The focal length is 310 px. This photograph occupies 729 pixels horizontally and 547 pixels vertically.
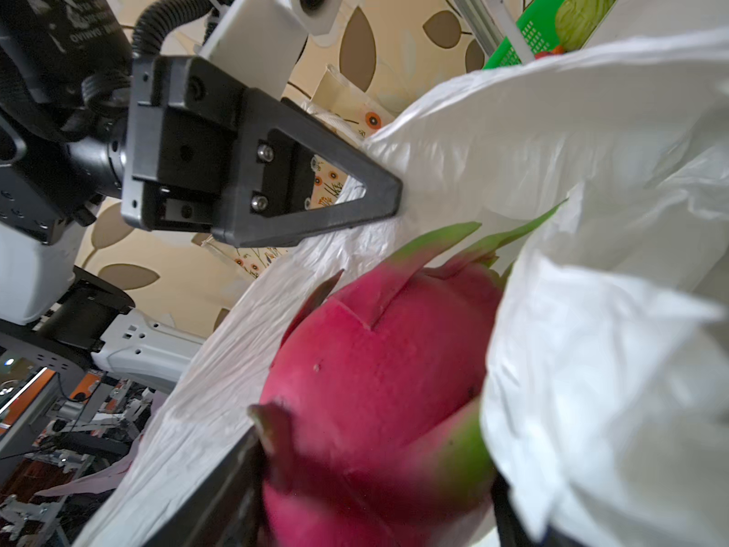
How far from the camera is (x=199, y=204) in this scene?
144mm

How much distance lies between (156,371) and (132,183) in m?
0.325

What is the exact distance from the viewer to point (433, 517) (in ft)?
0.231

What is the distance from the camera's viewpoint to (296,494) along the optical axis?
0.248ft

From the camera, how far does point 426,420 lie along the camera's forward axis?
74 mm

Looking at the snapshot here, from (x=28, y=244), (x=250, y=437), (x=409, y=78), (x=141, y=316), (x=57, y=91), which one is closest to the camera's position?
(x=250, y=437)

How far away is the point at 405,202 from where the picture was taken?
13.4 centimetres

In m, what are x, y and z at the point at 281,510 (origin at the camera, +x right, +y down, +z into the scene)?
(-0.020, 0.053, 0.076)

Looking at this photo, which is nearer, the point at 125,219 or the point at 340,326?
the point at 340,326

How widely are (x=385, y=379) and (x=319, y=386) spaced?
17 mm

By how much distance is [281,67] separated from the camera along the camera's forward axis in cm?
15.8

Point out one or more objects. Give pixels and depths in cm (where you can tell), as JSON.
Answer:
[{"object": "white plastic bag", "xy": [614, 379]}, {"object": "pink dragon fruit", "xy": [368, 379], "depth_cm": 7.7}]

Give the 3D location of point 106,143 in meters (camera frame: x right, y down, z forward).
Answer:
(-0.140, -0.067, 0.171)

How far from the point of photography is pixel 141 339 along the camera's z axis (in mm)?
378

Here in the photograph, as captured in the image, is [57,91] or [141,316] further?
[141,316]

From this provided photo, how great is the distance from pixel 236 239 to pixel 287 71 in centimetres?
9.0

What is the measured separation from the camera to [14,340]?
32.2 cm

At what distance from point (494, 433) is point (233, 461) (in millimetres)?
65
